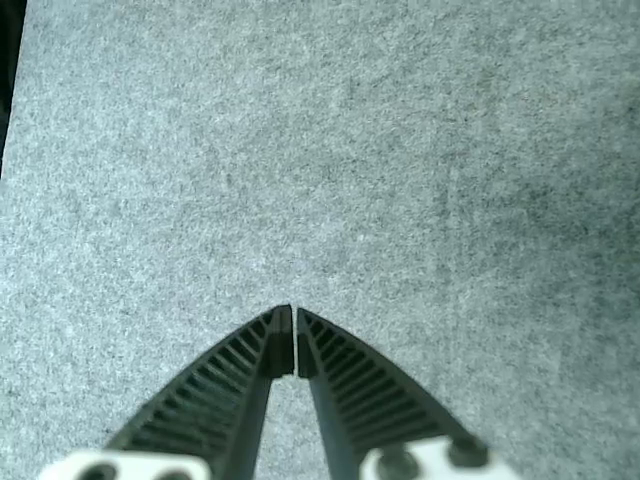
**From the camera, how far is the point at (608, 27) in centimetres?**
The camera is 20.8 cm from the point at (608, 27).

**From the camera, how far is the point at (439, 386) in centimetres?**
The camera is 22.1 cm from the point at (439, 386).

**From the camera, how far is the point at (41, 300) in centimetres?**
The camera is 34.6 cm from the point at (41, 300).

**From the camera, how far is the point at (524, 465) in centimetres?**
The camera is 20.1 cm from the point at (524, 465).

**From the camera, how far is the point at (27, 343) in centimetres?**
The camera is 34.7 cm from the point at (27, 343).

**From the camera, how far is the point at (30, 175) in centimetres?**
The camera is 36.8 cm from the point at (30, 175).

**Estimate the camera's range to the point at (181, 322). Use centimetres.**
Roughly 29.0 cm.

